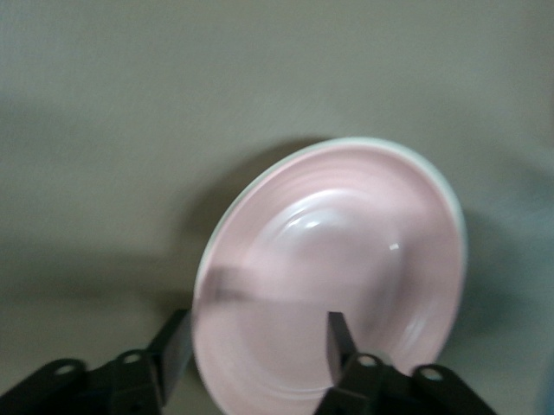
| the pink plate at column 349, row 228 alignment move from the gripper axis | Right by 0.055 meters, then up by 0.046 meters. |
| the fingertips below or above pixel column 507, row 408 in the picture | Above. |
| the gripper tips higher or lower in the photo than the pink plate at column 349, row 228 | Lower. |
